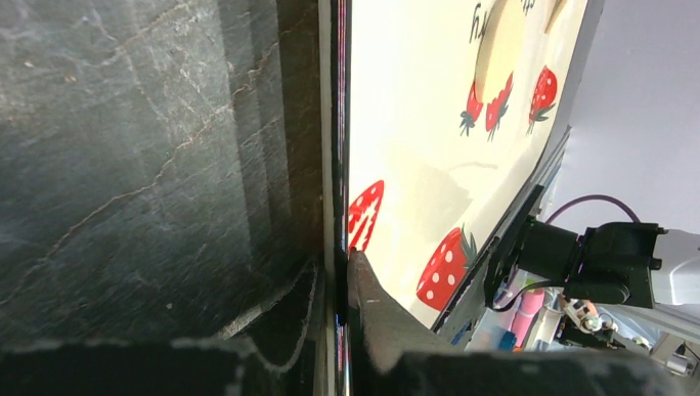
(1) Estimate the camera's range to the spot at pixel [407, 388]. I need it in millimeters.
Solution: 40 millimeters
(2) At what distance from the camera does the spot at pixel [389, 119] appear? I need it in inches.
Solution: 6.1 inches
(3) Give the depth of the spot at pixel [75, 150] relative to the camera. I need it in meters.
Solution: 0.071 meters
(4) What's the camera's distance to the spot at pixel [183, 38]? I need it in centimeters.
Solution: 8.2 centimeters
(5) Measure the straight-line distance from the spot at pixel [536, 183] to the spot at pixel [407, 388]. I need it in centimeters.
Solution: 56.5 centimeters
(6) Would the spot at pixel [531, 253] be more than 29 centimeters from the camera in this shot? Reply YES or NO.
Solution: YES
